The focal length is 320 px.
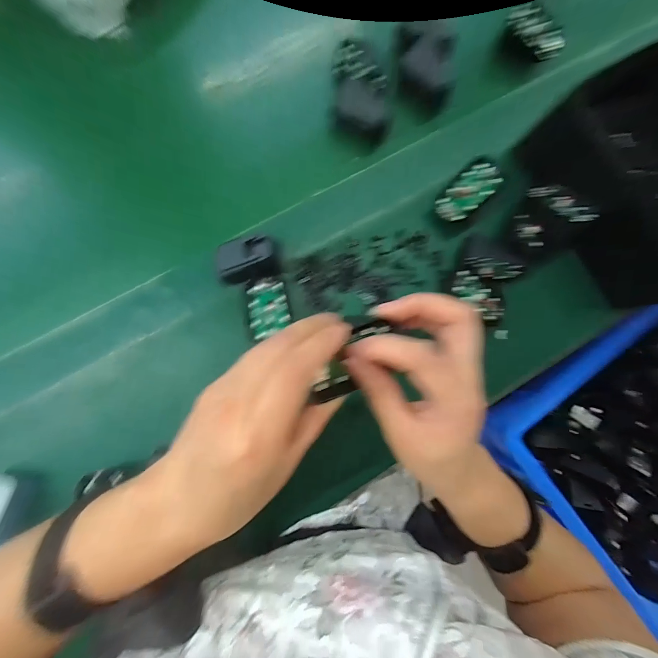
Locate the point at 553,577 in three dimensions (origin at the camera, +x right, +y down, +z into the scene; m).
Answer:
(0.173, 0.192, 0.247)

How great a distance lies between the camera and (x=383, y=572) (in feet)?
0.651

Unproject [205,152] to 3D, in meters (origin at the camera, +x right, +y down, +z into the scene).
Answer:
(-0.238, -0.338, 0.616)

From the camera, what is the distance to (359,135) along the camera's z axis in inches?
14.33

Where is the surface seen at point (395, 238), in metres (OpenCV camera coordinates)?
(0.076, -0.103, 0.362)

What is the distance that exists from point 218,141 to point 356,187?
39.8 centimetres

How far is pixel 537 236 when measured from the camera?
0.347 meters

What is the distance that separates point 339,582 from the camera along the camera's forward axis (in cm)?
18.7

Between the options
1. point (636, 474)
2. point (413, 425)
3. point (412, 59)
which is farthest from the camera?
point (636, 474)

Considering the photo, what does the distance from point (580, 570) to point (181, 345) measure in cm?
40.7

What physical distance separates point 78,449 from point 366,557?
0.295 m

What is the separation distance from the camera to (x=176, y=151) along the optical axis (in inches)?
23.26

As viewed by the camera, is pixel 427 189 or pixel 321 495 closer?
pixel 321 495

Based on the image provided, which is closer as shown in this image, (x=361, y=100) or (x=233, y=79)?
(x=361, y=100)

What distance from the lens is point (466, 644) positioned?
15.6 cm

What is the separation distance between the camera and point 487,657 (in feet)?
0.508

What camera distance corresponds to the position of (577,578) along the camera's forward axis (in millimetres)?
252

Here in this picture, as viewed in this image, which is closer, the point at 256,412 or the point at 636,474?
the point at 256,412

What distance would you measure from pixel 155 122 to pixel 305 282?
0.447 metres

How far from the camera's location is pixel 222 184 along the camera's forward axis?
674 millimetres

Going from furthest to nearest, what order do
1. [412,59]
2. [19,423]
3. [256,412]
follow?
[412,59] > [19,423] > [256,412]

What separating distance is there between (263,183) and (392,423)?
2.209 ft

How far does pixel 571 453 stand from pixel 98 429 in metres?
0.586
